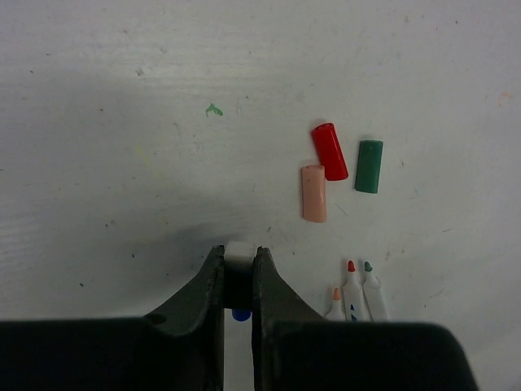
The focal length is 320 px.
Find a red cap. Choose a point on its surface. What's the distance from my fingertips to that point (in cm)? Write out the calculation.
Where the fingertips would meet: at (248, 250), depth ~ 14.8 cm
Red cap: at (324, 134), depth ~ 16.7 cm
Ahead = object depth - fingertip depth = 16.7 - 14.8 = 1.9 cm
Right of the fingertips ~ 3.9 cm
Down from the fingertips ~ -5.8 cm
Straight-line distance = sqrt(ahead**2 + right**2 + down**2) = sqrt(1.9**2 + 3.9**2 + (-5.8)**2) = 7.2 cm
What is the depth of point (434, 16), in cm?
18.7
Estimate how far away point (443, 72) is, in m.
0.203
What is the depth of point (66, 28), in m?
0.113
